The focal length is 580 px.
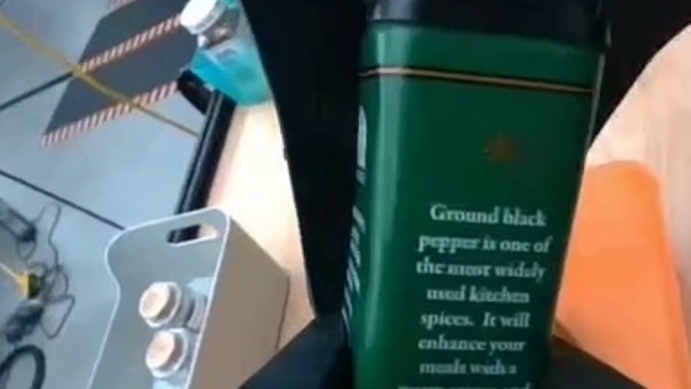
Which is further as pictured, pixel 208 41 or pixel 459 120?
pixel 208 41

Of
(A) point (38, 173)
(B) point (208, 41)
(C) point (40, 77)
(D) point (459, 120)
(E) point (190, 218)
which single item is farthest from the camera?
(C) point (40, 77)

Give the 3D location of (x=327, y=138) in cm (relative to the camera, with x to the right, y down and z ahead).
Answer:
(-0.2, -0.8, 8.4)

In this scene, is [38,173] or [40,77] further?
[40,77]

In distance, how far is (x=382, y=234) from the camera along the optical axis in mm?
73

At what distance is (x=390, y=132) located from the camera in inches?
2.75

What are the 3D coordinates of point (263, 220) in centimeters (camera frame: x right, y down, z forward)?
(-7.2, 2.4, 51.8)

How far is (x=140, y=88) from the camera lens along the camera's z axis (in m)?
2.899

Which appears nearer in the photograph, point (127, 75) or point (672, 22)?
point (672, 22)

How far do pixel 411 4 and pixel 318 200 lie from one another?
0.033 m

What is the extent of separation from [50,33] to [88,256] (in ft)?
7.945

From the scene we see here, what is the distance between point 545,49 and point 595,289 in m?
0.290

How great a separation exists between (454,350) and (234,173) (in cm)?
52.0

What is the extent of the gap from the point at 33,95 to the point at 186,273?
3707 mm

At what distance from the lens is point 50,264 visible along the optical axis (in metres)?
2.477

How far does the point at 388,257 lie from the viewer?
0.073 meters

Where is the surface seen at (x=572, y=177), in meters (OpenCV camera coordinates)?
(0.028, -0.002, 0.071)

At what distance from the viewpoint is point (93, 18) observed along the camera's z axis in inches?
149.12

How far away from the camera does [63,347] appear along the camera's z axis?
82.92 inches

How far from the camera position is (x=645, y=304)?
0.303m

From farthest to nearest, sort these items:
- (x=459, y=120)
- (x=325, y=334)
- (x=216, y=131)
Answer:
1. (x=216, y=131)
2. (x=325, y=334)
3. (x=459, y=120)

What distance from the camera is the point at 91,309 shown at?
213.2 centimetres

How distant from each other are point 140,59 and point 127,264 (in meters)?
2.837
